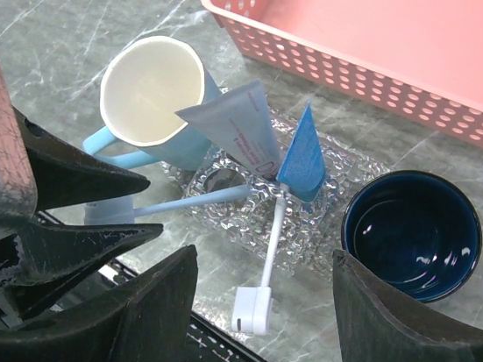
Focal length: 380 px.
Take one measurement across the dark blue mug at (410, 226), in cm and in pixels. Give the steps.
Real size ≈ 8.8 cm
Endpoints: (360, 190), (473, 271)
Apparent size = √((473 - 360)² + (271 - 190)²) = 139 px
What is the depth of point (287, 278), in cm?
34.9
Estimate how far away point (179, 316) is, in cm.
12.3
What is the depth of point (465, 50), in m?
0.35
